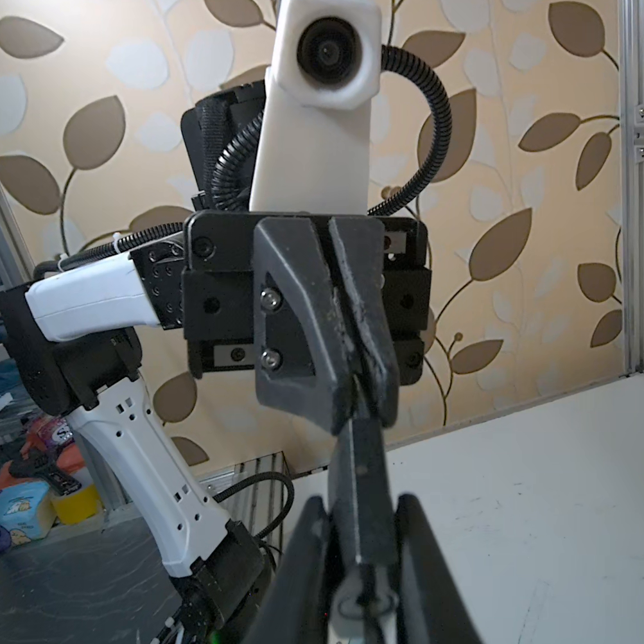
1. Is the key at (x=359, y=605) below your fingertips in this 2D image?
Yes.
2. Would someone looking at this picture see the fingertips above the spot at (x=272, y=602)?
Yes.
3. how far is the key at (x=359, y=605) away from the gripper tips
About 29 mm.
